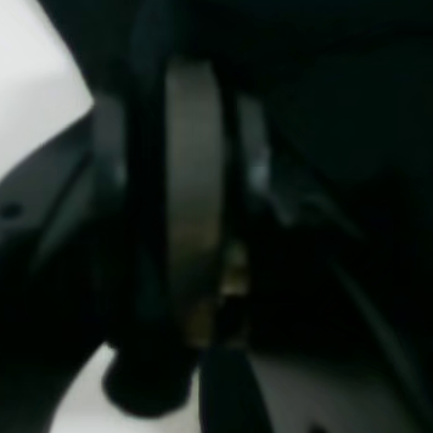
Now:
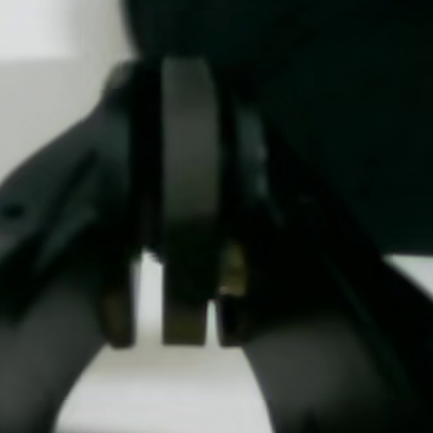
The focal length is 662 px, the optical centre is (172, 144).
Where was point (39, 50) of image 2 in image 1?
out of view
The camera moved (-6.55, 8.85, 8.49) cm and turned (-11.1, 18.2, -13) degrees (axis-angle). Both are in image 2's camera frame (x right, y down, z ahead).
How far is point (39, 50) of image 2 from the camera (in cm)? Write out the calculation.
In image 1: out of view, so can't triangulate
Depth ≈ 13.2 cm
